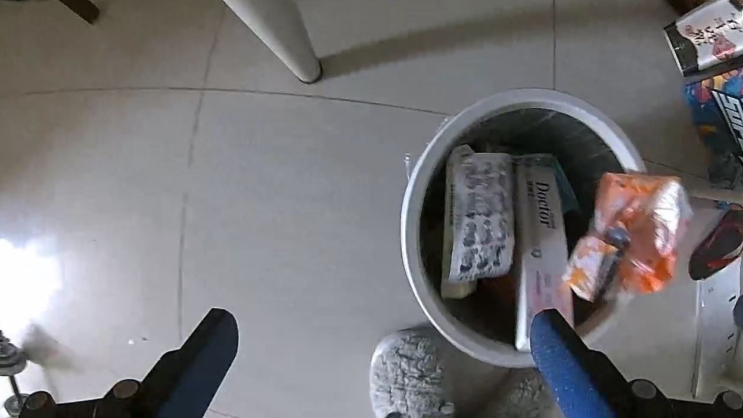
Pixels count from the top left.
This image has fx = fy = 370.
Question: Tell me the distance from the viewpoint to the patterned grey-white pack at column 479, row 219.
Answer: I'd say 12.5 inches.

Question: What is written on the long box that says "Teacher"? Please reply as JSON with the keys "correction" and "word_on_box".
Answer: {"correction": "The long box does not say Teacher", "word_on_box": "Doctor"}

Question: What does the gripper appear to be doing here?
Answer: It seems to be putting items into, or taking them out of, a round white container on the floor.

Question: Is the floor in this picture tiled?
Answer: Yes, it is tiled.

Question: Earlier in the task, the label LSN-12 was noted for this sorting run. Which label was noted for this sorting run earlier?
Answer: The label noted for this sorting run was LSN-12.

Question: what is distance of the round white trash bin at column 416, row 254 to the camera
Answer: Somewhere near 12.0 inches.

Question: What would the patterned grey-white pack at column 479, row 219 measure tip to tip?
Answer: I'd guess 4.5 inches.

